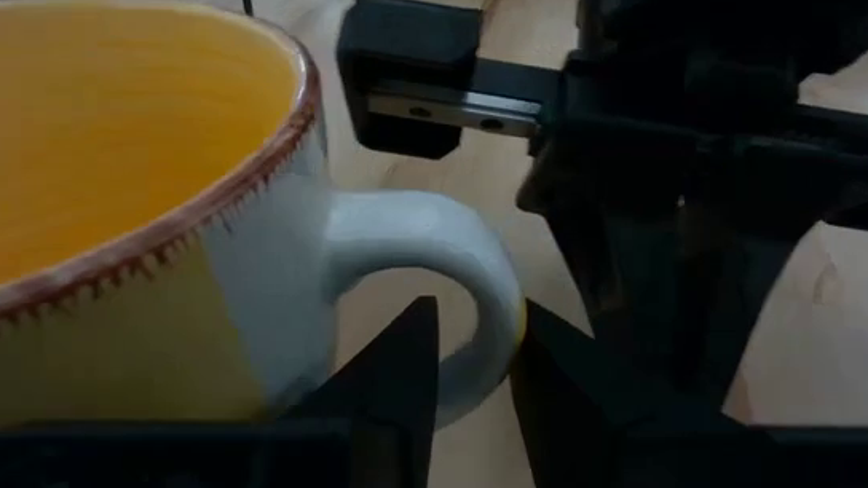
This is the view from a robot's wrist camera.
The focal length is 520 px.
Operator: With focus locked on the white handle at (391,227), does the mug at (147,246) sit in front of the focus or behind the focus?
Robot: in front of the focus
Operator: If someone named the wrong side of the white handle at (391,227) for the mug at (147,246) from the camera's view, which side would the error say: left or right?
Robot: right
